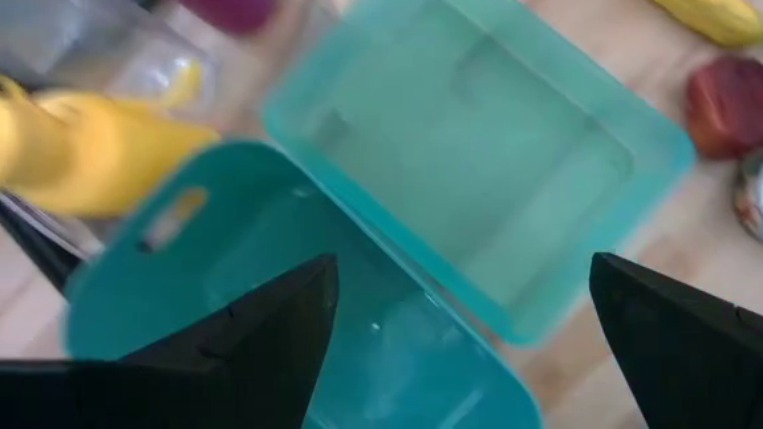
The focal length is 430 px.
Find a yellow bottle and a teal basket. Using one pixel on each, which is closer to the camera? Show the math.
Yellow bottle: pixel (93, 148), depth ~ 23.2 cm
Teal basket: pixel (499, 161), depth ~ 35.9 cm
Comparison: 23.2 < 35.9
Answer: yellow bottle
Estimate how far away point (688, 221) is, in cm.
34.6
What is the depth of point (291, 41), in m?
0.374
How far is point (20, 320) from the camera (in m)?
0.389
